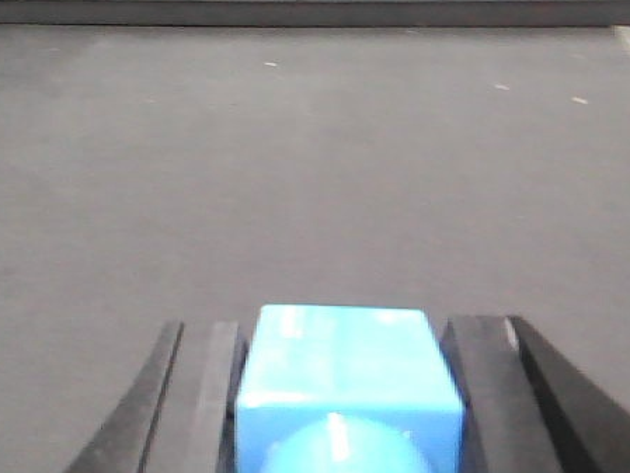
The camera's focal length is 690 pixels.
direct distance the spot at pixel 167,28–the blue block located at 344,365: 985 millimeters.
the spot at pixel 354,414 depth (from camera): 94 millimeters.
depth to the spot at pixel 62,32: 1004 millimeters.
